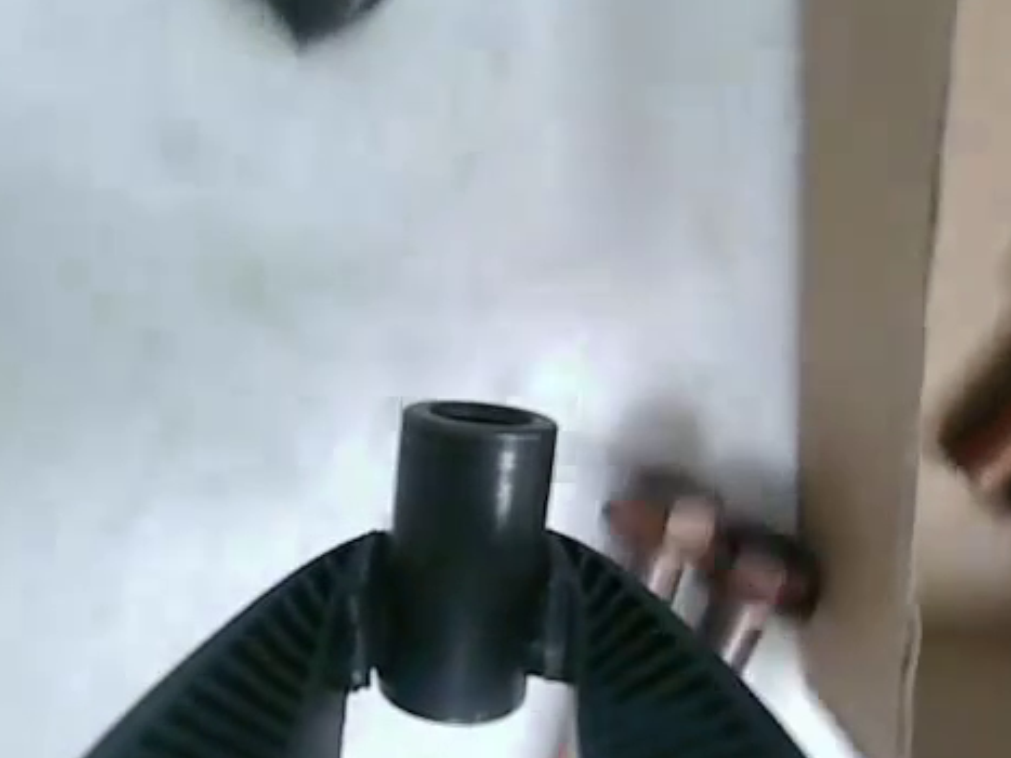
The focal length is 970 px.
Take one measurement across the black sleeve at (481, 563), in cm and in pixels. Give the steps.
Real span ≈ 2.2 cm
Endpoints: (377, 559), (548, 566)
Span in pixels = √((548 - 377)² + (566 - 559)²) = 171 px
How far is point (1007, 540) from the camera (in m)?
0.17
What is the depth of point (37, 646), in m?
0.16
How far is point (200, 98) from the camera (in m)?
0.14
